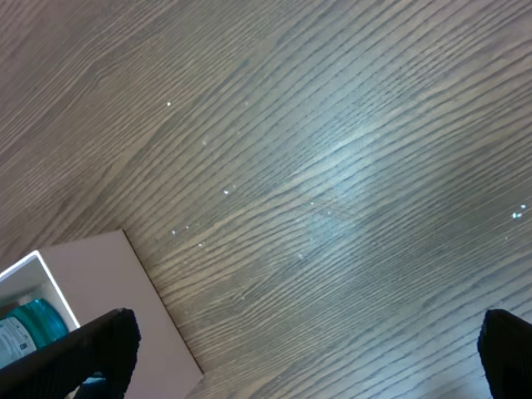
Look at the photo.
- Which way and how far, horizontally and vertically, to line the fingers up with the bottle?
- 31.0 centimeters to the left, 21.3 centimeters down
- Should the hand be moved left or right to match up with the box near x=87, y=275?
- left
- In the direction the gripper is pointing, how far off is the bottle?
- 19.4 centimeters
- What forward distance along the gripper's pointing direction separates the fingertips from the box?
- 19.5 centimeters
